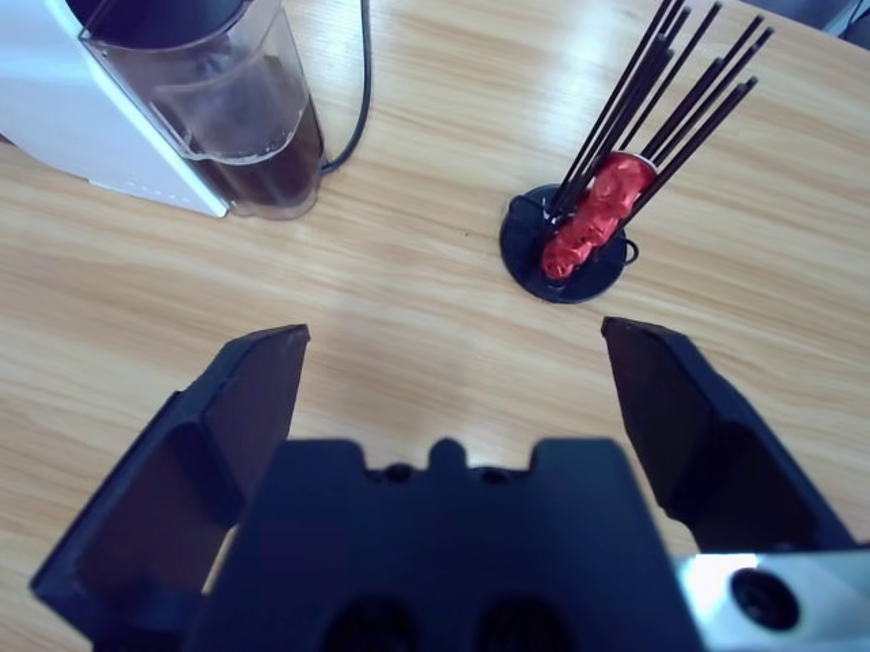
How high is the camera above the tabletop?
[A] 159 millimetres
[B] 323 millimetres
B
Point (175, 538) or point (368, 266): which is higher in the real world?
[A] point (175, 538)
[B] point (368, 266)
A
